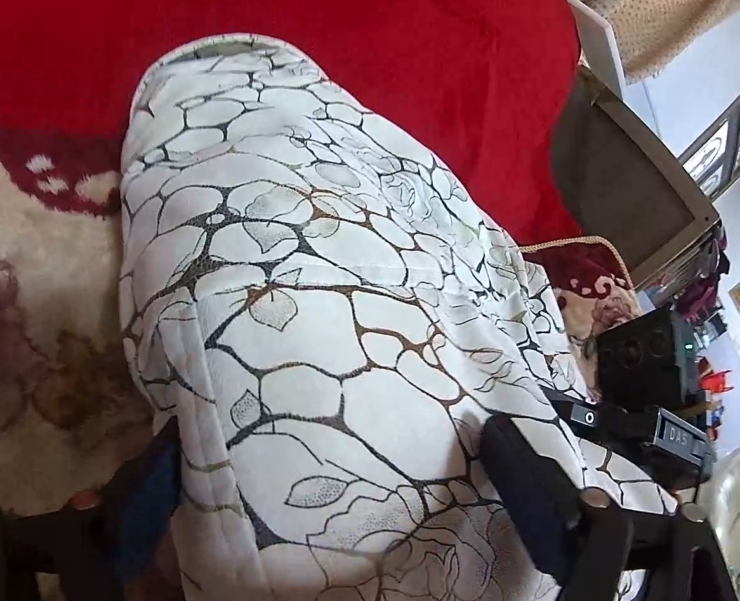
Distance (point (350,39), point (176,315)) (inches) = 13.3
point (414,297) z distance from camera (inches) = 5.4
further back: point (176,315) or point (350,39) = point (350,39)
